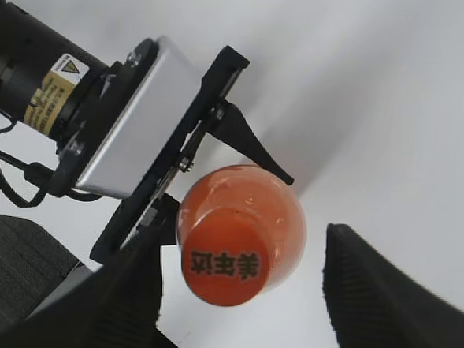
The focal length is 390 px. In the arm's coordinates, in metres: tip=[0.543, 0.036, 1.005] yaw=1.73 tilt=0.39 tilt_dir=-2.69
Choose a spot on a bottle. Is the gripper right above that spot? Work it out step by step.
Bottle: at (241, 221)
Where the gripper would land: (243, 256)
Offset right in the image ≈ 0.000 m
Offset up in the image ≈ 0.010 m
Image right, in the arm's axes = (cos(yaw), sin(yaw)) = (cos(1.73), sin(1.73)) = (-0.159, 0.987)
Image up, in the arm's axes = (-sin(yaw), cos(yaw)) = (-0.987, -0.159)
Move = offset right × image right + offset up × image up = 0.000 × (-0.159, 0.987) + 0.010 × (-0.987, -0.159) = (-0.010, -0.002) m
Target = tip + move = (0.543, 0.036) + (-0.010, -0.002) = (0.533, 0.034) m
Distance to move = √((-0.010)² + (-0.002)²) = 0.010 m
Lined up (within 0.02 m)? 0.010 < 0.02, so yes
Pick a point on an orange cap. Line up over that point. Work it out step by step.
Orange cap: at (225, 262)
Where the gripper would land: (243, 256)
Offset right in the image ≈ -0.005 m
Offset up in the image ≈ -0.001 m
Image right, in the arm's axes = (cos(yaw), sin(yaw)) = (cos(1.73), sin(1.73)) = (-0.159, 0.987)
Image up, in the arm's axes = (-sin(yaw), cos(yaw)) = (-0.987, -0.159)
Move = offset right × image right + offset up × image up = -0.005 × (-0.159, 0.987) + (-0.001) × (-0.987, -0.159) = (0.002, -0.005) m
Target = tip + move = (0.543, 0.036) + (0.002, -0.005) = (0.545, 0.031) m
Distance to move = √(0.002² + (-0.005)²) = 0.005 m
Lined up already (within 0.02 m)? 0.005 < 0.02, so yes
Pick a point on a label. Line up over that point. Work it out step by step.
Label: at (66, 74)
Where the gripper would land: (243, 256)
Offset right in the image ≈ -0.104 m
Offset up in the image ≈ 0.074 m
Image right, in the arm's axes = (cos(yaw), sin(yaw)) = (cos(1.73), sin(1.73)) = (-0.159, 0.987)
Image up, in the arm's axes = (-sin(yaw), cos(yaw)) = (-0.987, -0.159)
Move = offset right × image right + offset up × image up = -0.104 × (-0.159, 0.987) + 0.074 × (-0.987, -0.159) = (-0.057, -0.114) m
Target = tip + move = (0.543, 0.036) + (-0.057, -0.114) = (0.486, -0.078) m
Distance to move = √((-0.057)² + (-0.114)²) = 0.127 m
Lined up already (within 0.02 m)? 0.127 ≥ 0.02, so no
